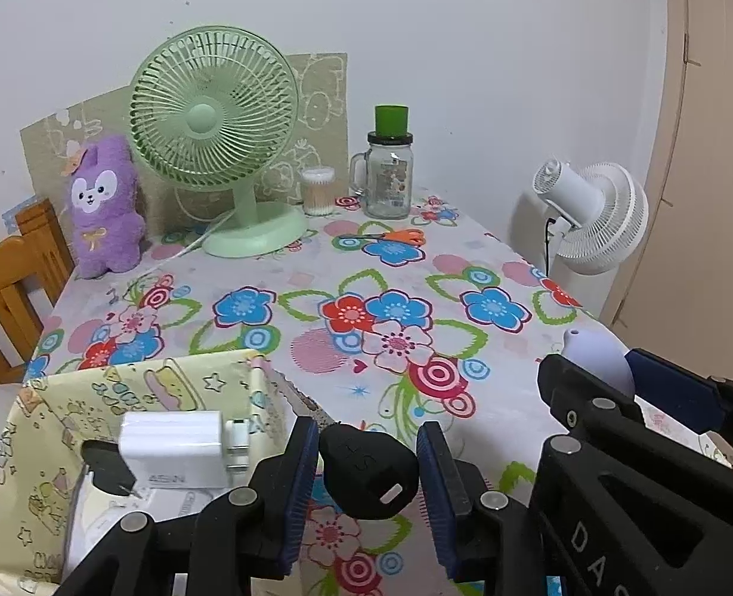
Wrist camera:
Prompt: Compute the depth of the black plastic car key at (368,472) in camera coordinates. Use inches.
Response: 4.1 inches or so.

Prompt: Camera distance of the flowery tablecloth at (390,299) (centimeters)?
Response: It's 41.6 centimeters away.

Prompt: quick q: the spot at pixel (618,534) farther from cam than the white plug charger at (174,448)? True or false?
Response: False

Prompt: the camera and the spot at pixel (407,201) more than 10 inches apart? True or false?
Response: True

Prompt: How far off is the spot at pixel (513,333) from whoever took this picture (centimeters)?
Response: Approximately 37.0 centimeters.

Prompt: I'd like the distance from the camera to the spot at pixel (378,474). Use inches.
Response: Roughly 4.1 inches.

